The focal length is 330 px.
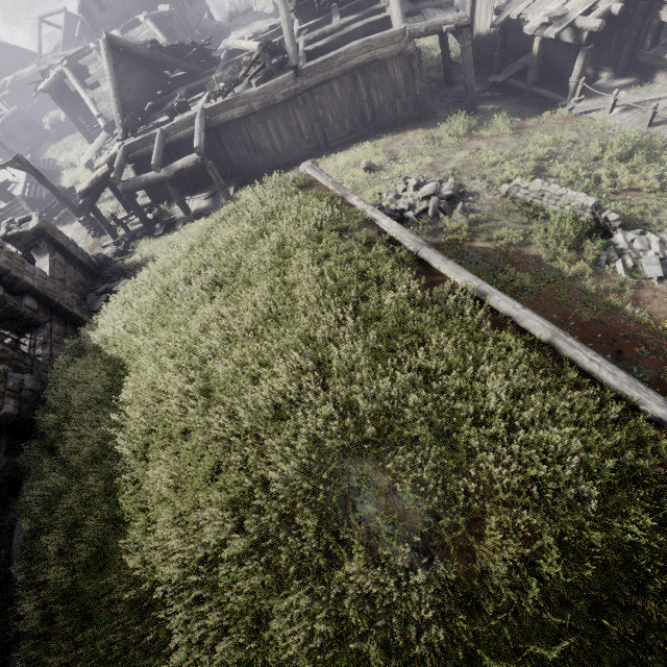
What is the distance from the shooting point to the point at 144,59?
63.2 ft

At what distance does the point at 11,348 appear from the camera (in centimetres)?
826

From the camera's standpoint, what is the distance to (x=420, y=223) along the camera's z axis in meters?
9.72

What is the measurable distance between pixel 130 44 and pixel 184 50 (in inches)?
103

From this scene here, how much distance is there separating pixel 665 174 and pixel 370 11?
14524mm

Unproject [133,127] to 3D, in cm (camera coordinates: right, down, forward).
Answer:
(-970, -1000, 1620)

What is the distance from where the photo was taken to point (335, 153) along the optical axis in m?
15.8

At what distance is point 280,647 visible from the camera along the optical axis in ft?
8.67

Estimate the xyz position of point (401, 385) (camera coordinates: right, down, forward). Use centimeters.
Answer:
(69, 52, 335)

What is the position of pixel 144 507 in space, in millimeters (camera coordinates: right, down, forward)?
(-2065, 1894, 3641)

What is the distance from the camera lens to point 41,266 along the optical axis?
42.3ft

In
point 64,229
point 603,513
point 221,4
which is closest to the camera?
point 603,513

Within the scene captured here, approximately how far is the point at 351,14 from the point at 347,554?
23.6 m

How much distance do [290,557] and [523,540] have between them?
1914mm

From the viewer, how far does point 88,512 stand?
388 centimetres

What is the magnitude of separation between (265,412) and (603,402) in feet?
10.6

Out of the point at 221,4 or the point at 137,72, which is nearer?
the point at 137,72

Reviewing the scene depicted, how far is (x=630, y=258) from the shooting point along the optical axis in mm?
7848

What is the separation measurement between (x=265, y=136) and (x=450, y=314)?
15.8 metres

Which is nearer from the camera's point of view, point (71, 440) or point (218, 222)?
point (71, 440)

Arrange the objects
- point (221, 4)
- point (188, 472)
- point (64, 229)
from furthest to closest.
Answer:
point (221, 4) > point (64, 229) > point (188, 472)

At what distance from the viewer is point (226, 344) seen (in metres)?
4.37

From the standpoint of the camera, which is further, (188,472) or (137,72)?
(137,72)
